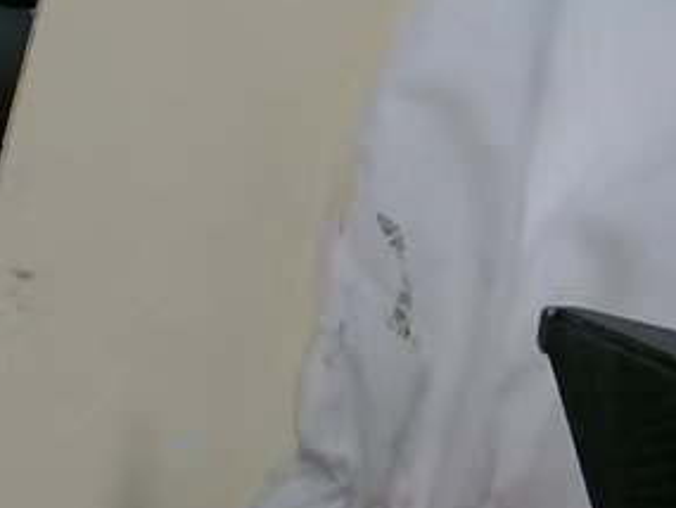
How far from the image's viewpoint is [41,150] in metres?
0.194

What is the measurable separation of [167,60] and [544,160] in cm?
8.0

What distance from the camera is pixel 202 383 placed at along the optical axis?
0.554 feet

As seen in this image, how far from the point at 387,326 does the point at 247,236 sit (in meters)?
0.034

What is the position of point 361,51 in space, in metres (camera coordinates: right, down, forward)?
(0.004, -0.042, 0.199)

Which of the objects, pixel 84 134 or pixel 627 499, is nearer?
pixel 627 499

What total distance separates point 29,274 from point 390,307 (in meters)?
0.072

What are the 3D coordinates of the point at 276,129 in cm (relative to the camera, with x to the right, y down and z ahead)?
(-1.3, -2.5, 19.2)

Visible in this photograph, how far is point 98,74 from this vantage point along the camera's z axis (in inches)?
8.03

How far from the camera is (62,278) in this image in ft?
0.592

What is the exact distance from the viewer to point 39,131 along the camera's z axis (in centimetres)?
19.6

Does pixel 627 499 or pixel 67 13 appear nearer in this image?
pixel 627 499

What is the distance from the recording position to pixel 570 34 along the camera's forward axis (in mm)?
206

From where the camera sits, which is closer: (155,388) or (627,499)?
(627,499)

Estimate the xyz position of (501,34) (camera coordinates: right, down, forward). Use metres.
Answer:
(0.033, -0.045, 0.200)

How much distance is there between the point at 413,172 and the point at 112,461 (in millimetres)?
78

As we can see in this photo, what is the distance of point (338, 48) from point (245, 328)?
6.4 cm

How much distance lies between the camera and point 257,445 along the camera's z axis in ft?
0.538

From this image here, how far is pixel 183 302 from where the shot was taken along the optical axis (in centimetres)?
17.6

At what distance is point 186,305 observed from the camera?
0.578 feet

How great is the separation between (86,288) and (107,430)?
3.0 cm
